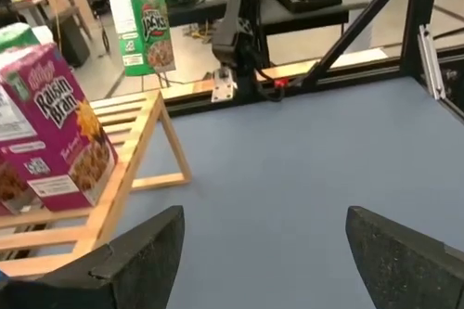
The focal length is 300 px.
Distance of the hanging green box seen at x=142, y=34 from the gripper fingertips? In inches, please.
15.2 in.
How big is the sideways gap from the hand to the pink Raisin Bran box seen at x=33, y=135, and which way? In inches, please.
6.1 in to the left.
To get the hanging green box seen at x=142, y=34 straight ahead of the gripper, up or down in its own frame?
Up.
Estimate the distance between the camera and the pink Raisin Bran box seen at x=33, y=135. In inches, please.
8.3 in.
